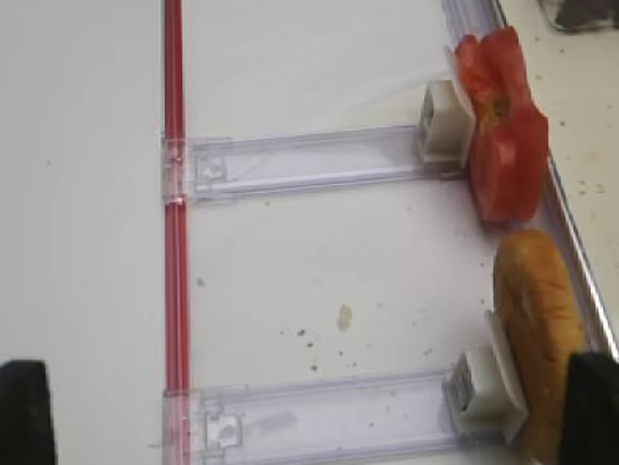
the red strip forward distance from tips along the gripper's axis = 23.1 cm.
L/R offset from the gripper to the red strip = 5.8 cm to the left.
